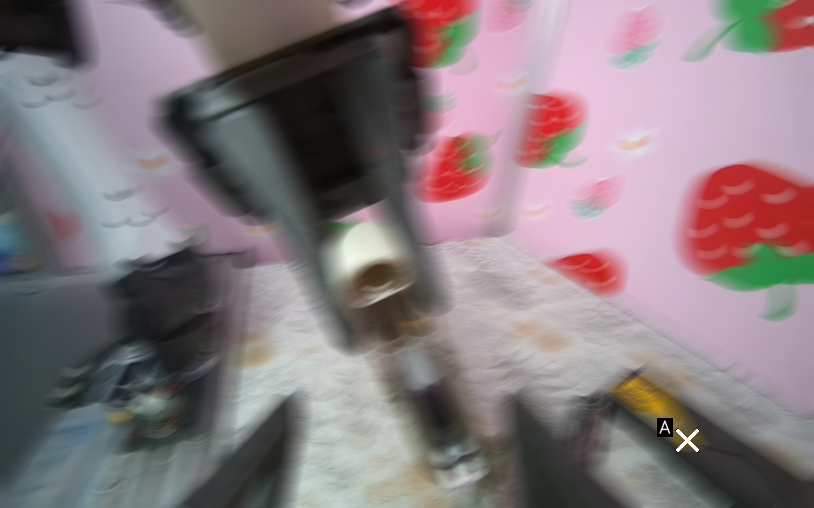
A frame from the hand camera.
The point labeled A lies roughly 40.6 centimeters from the fingertips.
